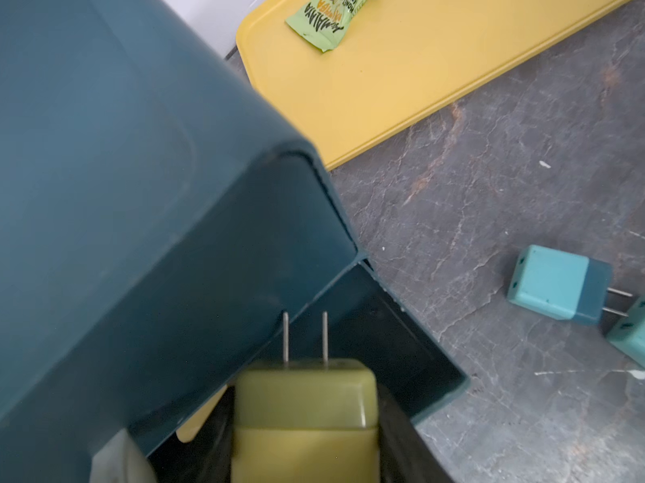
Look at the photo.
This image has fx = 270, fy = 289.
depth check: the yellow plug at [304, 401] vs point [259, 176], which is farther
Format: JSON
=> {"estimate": "yellow plug at [304, 401]"}
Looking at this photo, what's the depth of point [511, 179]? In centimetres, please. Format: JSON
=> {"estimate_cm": 24.3}
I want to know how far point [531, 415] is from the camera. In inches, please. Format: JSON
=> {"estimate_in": 7.9}
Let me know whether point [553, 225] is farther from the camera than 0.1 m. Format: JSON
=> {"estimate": true}
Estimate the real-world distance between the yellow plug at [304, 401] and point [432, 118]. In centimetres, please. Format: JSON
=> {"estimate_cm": 27.8}
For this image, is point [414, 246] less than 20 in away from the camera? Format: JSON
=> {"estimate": true}
